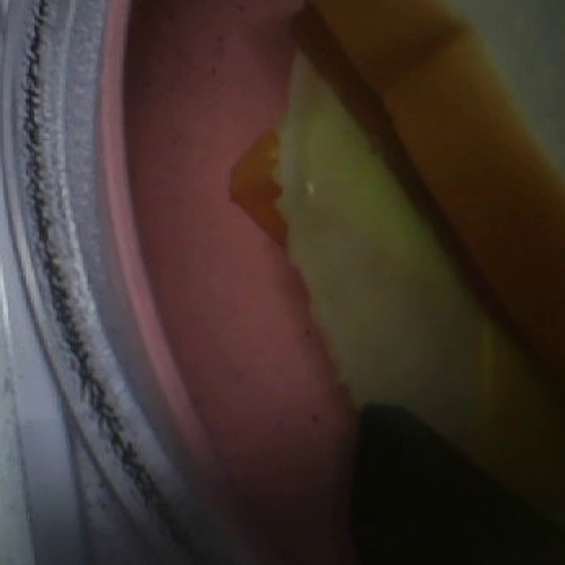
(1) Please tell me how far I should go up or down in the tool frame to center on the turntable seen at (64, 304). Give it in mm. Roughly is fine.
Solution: up 16 mm
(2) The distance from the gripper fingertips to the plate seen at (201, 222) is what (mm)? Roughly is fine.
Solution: 46 mm
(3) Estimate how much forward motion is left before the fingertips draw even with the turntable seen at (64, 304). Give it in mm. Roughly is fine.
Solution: 25 mm
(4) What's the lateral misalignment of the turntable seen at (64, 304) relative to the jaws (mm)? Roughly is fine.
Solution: left 17 mm
